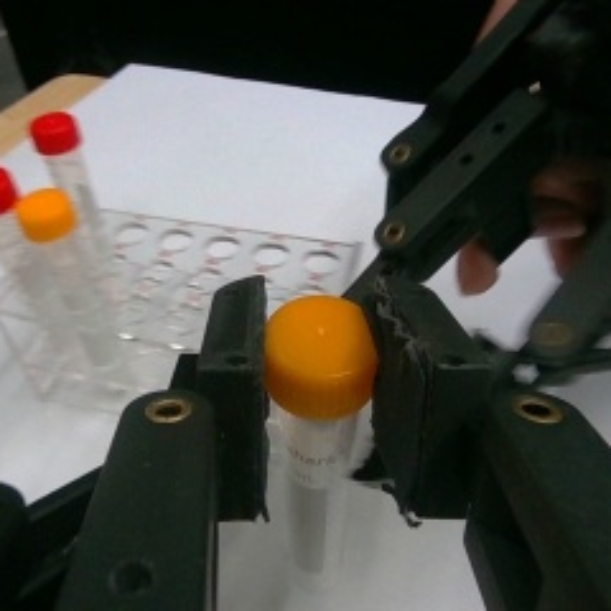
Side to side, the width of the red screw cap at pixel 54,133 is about 19 mm.
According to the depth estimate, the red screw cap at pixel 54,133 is 237 mm from the camera.
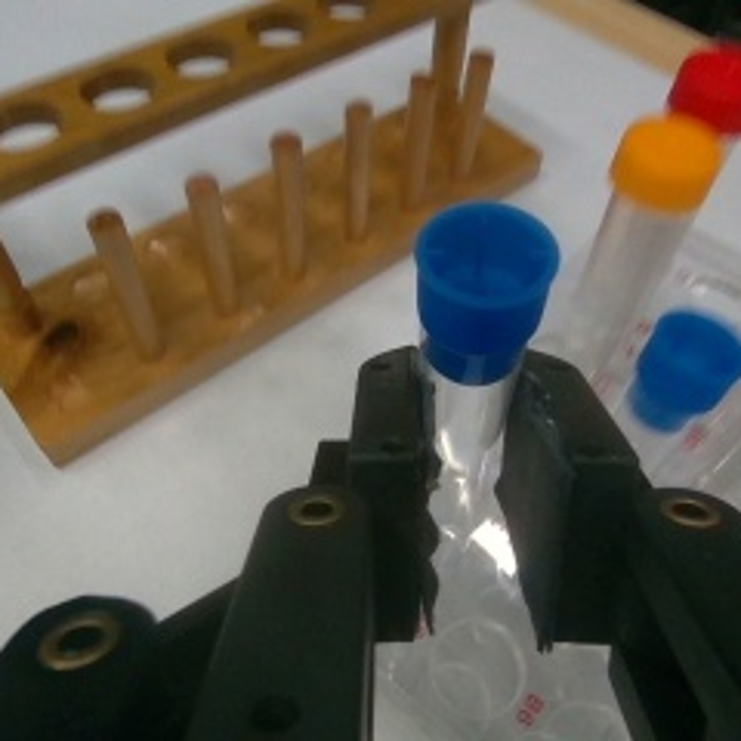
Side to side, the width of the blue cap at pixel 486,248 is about 13 mm.
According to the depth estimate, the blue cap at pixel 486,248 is 73 mm from the camera.
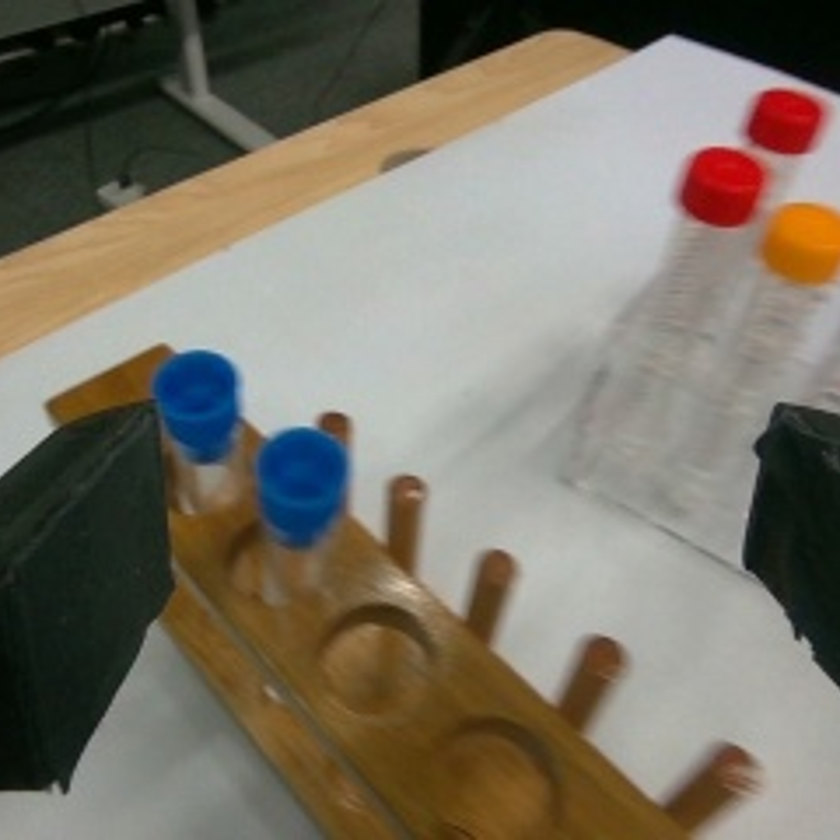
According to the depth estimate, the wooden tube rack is 135 mm from the camera.
